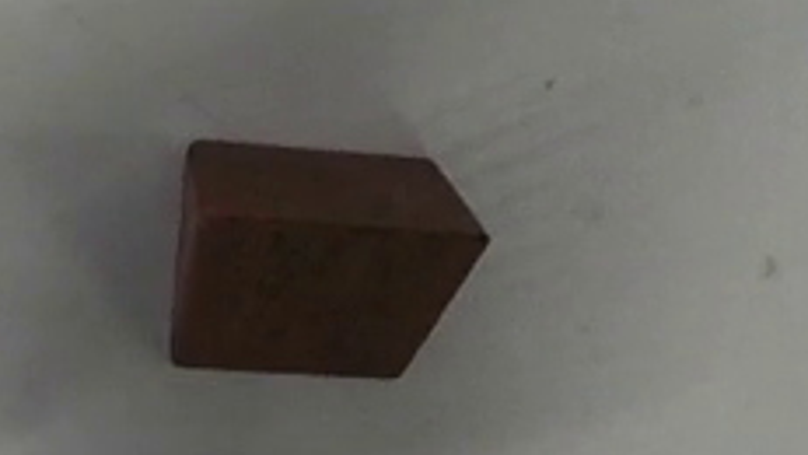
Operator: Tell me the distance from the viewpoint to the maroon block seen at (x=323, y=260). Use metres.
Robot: around 0.143m
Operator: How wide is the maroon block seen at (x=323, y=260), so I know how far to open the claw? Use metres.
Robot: around 0.031m
